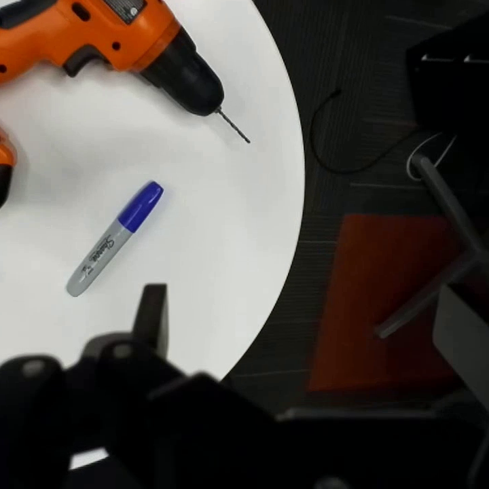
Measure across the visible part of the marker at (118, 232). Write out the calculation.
Real span: about 13.5 cm
Edge pixels: (68, 292), (159, 185)
Apparent span = sqrt((159 - 68)^2 + (292 - 185)^2) = 140 px
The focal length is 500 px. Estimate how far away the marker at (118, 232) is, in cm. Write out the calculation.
Distance = focal length * real span / apparent span = 500 * 13.5 / 140 = 48.2 cm
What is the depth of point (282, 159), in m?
0.498
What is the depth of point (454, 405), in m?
1.830
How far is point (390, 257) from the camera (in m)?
1.610
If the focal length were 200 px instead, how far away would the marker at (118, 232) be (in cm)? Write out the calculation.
Distance = focal length * real span / apparent span = 200 * 13.5 / 140 = 19.3 cm
